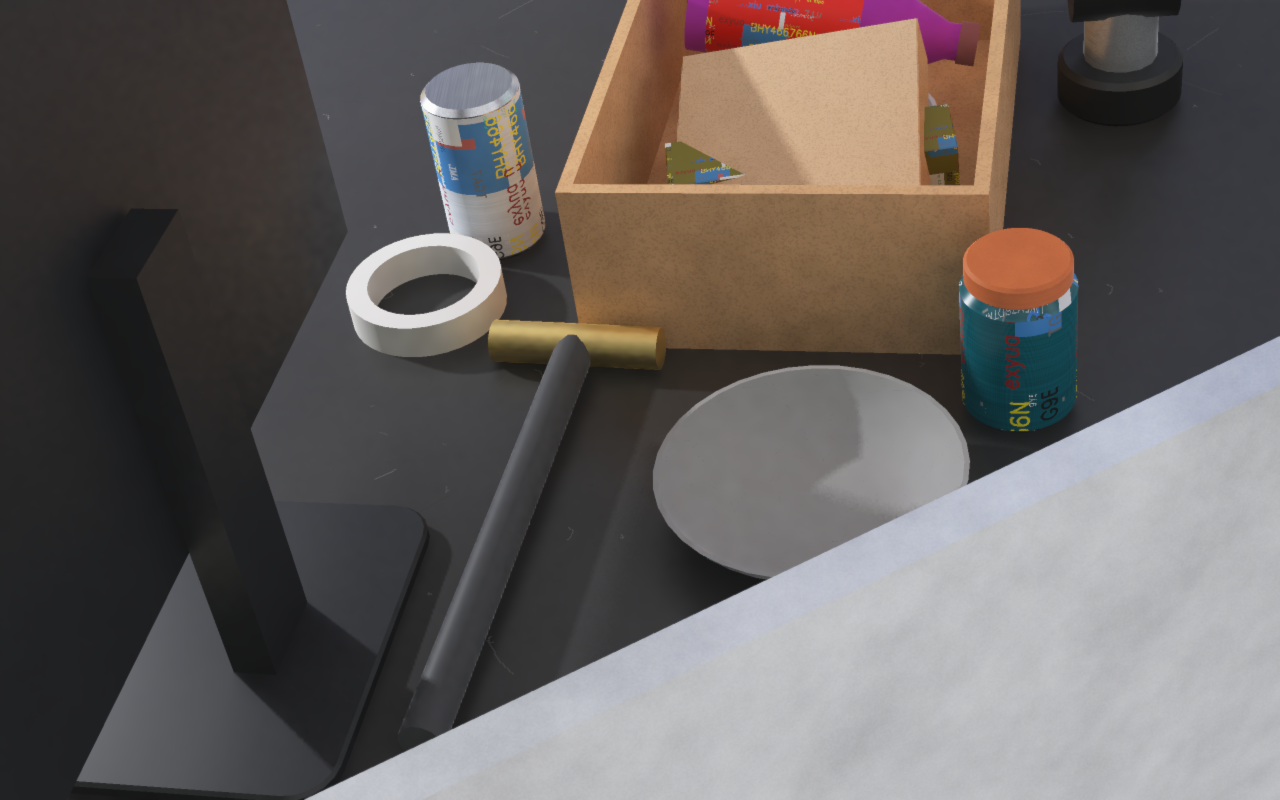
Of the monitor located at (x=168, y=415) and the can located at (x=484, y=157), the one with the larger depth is the can.
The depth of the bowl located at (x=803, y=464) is 1187 millimetres.
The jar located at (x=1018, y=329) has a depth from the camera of 1134 millimetres.
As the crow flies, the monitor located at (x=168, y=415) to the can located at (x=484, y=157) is 406 millimetres.
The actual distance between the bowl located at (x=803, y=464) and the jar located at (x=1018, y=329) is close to 149 millimetres.
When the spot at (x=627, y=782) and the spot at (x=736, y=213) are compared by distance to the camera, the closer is the spot at (x=627, y=782).
